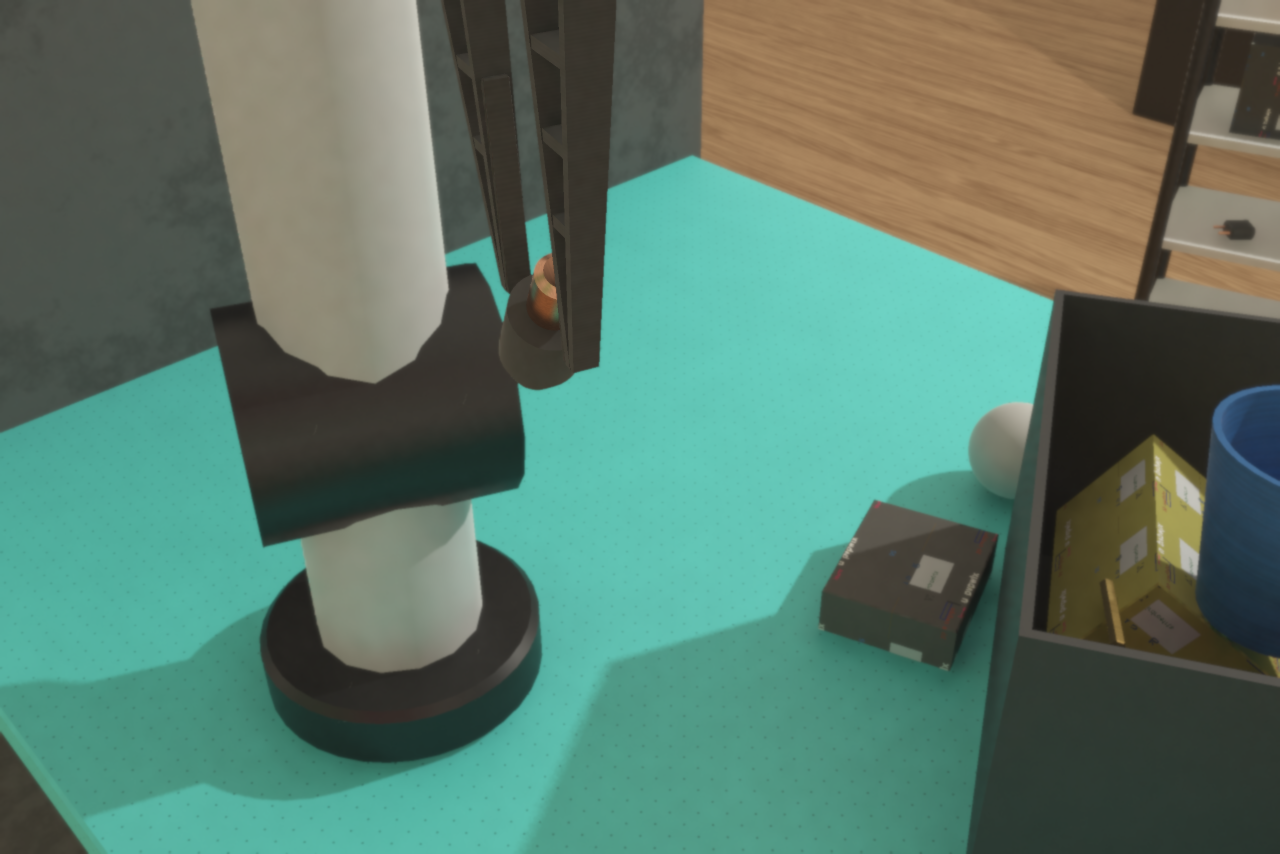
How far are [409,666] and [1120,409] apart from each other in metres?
0.386

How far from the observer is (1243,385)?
65.7 cm

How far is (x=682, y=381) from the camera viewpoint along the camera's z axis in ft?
2.982

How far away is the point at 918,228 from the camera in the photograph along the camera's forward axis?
2589 millimetres

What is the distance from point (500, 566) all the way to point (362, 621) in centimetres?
9.9

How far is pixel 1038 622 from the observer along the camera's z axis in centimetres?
70.5

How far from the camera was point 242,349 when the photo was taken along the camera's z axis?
0.538 metres

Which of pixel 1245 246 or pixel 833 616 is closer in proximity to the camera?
pixel 833 616

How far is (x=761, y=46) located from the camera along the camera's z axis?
136.78 inches

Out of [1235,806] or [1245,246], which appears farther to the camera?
[1245,246]

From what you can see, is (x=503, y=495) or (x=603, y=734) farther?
(x=503, y=495)

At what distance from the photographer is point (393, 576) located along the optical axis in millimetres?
602

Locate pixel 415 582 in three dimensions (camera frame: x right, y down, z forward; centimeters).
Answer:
(-10.4, 7.2, 60.8)

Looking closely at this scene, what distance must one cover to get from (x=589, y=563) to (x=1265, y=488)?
0.379 m

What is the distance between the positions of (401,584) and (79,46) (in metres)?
0.426

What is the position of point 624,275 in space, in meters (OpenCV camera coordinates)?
(-0.012, -0.119, 1.036)

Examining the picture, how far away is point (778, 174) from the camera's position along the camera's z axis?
2.805 meters
